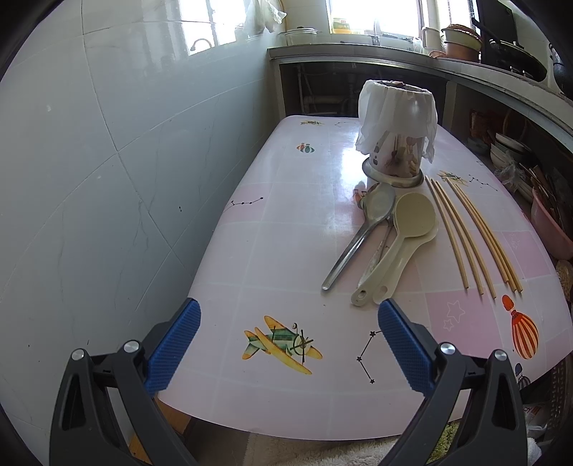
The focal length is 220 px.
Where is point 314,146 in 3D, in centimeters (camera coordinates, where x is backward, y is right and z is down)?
(-46.6, 6.3, -21.6)

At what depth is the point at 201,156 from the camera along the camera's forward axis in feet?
2.03

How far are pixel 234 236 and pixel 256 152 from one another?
0.84 meters

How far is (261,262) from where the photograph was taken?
0.25 meters

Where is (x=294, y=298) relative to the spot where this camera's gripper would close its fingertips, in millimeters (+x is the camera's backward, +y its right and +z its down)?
(-85, 9, 23)

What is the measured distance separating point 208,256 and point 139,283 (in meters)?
0.31

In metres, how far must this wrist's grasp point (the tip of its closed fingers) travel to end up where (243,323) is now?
0.09

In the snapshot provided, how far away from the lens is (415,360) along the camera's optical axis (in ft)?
0.21

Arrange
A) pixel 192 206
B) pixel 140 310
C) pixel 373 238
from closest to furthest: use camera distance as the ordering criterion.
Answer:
1. pixel 373 238
2. pixel 140 310
3. pixel 192 206

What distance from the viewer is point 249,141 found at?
91.5cm

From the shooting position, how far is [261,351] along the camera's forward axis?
0.18 m

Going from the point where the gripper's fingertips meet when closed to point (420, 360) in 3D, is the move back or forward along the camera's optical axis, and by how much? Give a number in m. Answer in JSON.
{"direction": "back", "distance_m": 0.069}

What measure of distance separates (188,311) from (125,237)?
425 mm

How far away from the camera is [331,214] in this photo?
29.9cm

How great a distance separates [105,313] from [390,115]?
0.63 metres

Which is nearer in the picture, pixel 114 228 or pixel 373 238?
pixel 373 238

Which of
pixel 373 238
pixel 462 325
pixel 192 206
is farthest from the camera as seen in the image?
pixel 192 206

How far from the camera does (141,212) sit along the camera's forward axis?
0.43m

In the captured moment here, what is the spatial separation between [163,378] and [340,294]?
18.2 centimetres

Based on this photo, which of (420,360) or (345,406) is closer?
(420,360)

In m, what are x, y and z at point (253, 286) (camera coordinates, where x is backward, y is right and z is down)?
(-0.229, -0.036, 0.048)

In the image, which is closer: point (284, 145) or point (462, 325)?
point (462, 325)

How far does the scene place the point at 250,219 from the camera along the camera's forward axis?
306mm

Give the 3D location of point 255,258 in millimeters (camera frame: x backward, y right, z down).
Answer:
(-256, -37, 21)

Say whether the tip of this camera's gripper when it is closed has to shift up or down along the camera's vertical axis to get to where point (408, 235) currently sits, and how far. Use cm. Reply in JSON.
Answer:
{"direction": "up", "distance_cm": 4.2}

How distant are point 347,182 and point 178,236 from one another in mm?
469

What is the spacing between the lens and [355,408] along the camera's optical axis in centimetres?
13.6
